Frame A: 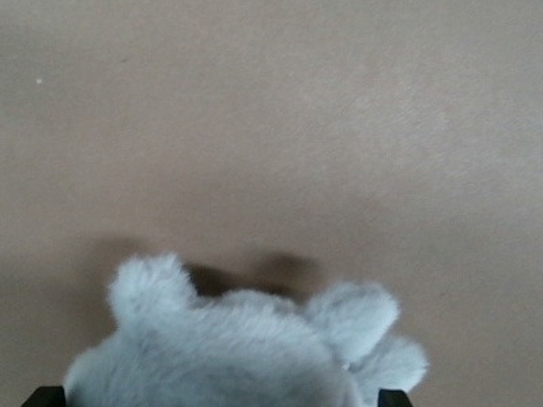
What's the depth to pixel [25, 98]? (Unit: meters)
0.155 metres.
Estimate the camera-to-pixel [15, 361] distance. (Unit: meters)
0.170 metres.
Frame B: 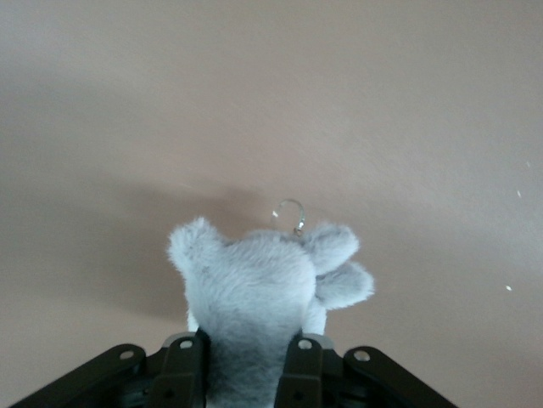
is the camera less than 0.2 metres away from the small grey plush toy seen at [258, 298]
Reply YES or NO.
YES.
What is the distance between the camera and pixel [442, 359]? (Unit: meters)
0.293 metres.
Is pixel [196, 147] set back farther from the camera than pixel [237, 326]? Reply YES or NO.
YES.
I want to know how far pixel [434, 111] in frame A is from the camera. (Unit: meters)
0.184 metres.
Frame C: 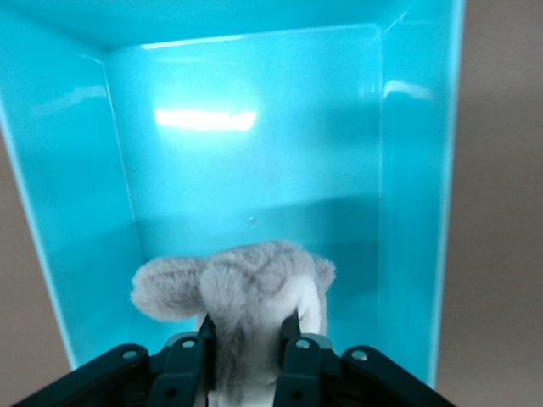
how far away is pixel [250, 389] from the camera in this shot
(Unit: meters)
0.130 metres.
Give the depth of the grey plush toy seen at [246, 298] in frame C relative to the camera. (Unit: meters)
0.135 metres.
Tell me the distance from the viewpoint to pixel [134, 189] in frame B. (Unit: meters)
0.216 metres.
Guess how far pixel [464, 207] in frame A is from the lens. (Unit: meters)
0.194 metres.
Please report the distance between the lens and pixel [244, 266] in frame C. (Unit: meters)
0.143 metres.
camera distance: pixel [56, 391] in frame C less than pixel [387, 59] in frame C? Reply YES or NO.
YES.
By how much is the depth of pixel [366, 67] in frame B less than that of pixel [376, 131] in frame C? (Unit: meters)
0.037 metres.
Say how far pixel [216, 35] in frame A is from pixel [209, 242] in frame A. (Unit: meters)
0.066 metres.
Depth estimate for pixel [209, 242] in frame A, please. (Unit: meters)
0.176 metres.
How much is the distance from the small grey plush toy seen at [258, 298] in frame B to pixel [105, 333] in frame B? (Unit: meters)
0.170 metres.
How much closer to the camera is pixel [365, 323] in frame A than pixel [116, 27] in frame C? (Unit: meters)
0.068 metres.
